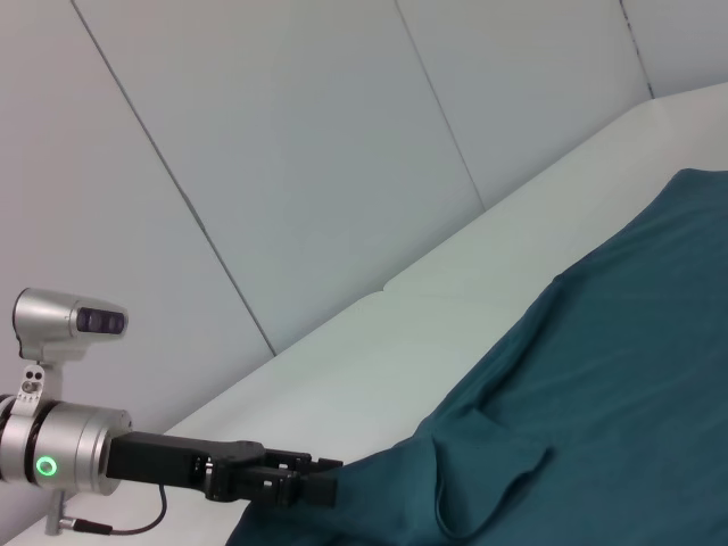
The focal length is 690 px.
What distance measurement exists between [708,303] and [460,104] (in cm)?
57.6

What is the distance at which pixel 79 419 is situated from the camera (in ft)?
1.46

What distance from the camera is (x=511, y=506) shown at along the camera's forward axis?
0.40m

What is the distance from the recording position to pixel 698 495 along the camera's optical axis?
34.8cm

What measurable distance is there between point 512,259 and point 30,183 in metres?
0.54

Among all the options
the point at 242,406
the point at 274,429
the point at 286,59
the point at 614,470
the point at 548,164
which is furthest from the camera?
the point at 548,164

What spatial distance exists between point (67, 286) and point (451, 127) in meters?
0.55

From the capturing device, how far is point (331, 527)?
0.45 metres

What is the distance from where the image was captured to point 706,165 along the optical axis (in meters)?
0.76

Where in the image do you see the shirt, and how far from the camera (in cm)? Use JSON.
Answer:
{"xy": [614, 374], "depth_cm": 47.8}

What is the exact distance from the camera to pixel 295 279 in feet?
2.96

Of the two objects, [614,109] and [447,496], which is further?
[614,109]

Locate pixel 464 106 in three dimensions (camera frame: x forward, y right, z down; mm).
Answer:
(1005, 137, -247)

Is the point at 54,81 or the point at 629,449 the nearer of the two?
the point at 629,449

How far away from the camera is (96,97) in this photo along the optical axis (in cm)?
77.3

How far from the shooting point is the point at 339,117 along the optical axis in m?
0.91

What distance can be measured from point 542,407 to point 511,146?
25.48 inches

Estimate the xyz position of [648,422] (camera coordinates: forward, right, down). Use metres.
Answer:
(0.416, 0.166, 0.088)
